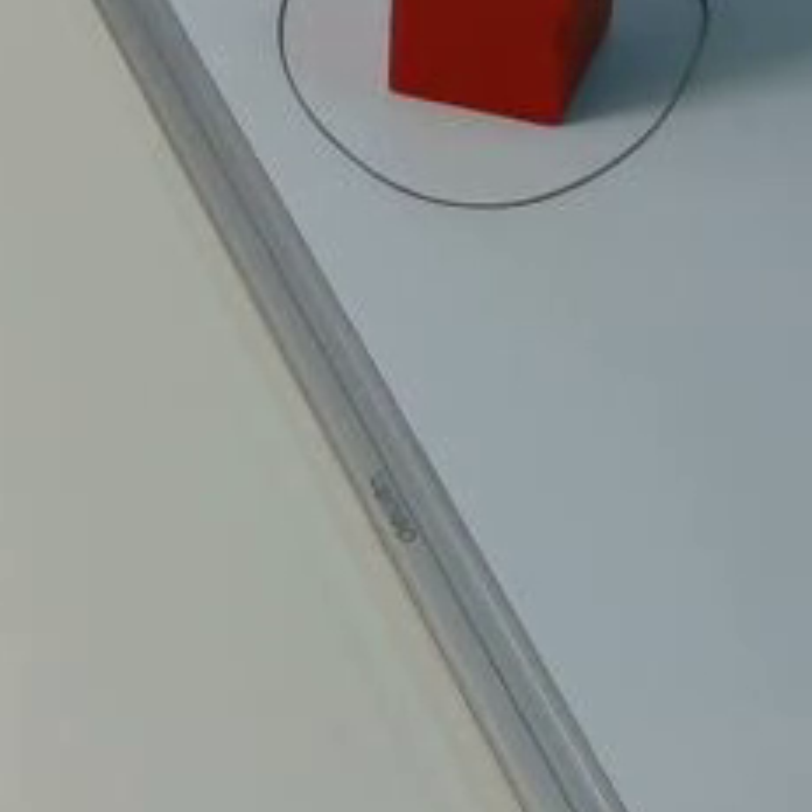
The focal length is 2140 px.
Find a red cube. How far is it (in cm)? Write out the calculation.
Position in the image: (498, 22)
Edge pixels: (393, 9), (600, 41)
Span in pixels = sqrt((600 - 393)^2 + (41 - 9)^2) = 209 px
Real span: about 5.8 cm
Depth = focal length * real span / span in pixels = 2140 * 5.8 / 209 = 59.4 cm
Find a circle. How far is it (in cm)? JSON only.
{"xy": [460, 159], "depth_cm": 58.9}
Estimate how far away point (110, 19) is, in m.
0.642
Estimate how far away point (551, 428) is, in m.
0.524
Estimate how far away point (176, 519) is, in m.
0.513
